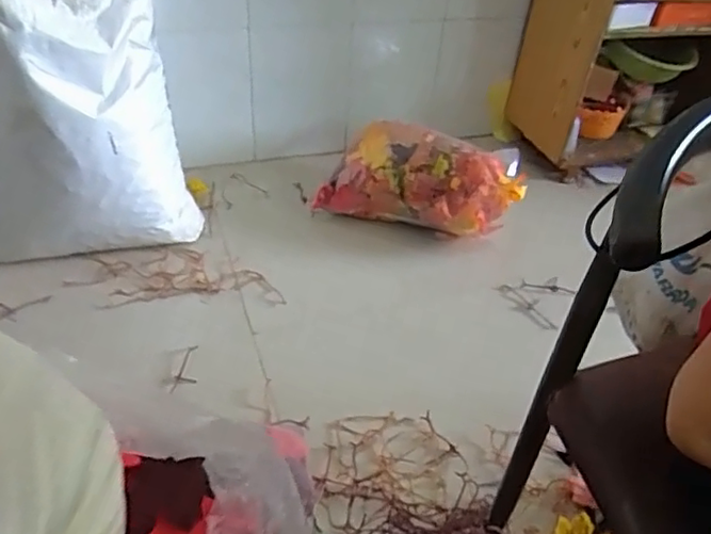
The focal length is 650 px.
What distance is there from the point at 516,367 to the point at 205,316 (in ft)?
2.126

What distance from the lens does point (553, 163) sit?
1.847 meters

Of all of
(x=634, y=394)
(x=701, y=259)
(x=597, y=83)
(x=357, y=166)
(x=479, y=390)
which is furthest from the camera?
(x=597, y=83)

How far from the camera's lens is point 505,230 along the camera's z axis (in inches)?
62.17

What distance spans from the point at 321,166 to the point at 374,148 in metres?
0.269

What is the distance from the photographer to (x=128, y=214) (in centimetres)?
139.2

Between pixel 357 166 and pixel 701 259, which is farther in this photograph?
pixel 357 166

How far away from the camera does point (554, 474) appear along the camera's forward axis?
1122mm

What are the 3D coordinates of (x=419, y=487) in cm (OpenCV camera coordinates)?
(10.7, 36.1, 107.7)

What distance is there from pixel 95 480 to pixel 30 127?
1053 millimetres

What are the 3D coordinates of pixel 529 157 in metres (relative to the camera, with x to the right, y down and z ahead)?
(0.523, -0.330, 1.921)

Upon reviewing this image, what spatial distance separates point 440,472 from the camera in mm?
1095

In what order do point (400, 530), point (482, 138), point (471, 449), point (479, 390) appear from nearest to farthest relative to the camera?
point (400, 530), point (471, 449), point (479, 390), point (482, 138)

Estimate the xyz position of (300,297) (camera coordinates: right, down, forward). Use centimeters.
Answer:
(-11.5, 6.5, 141.1)

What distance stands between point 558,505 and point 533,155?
3.711ft

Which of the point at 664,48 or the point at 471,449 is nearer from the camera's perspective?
the point at 471,449

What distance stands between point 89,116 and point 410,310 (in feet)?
2.428

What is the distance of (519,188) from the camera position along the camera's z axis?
58.41 inches

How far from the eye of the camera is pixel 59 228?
1402 mm

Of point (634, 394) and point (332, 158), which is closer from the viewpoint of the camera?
point (634, 394)

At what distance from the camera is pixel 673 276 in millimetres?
786

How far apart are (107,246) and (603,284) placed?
1.130m

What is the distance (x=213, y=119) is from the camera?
199.7cm
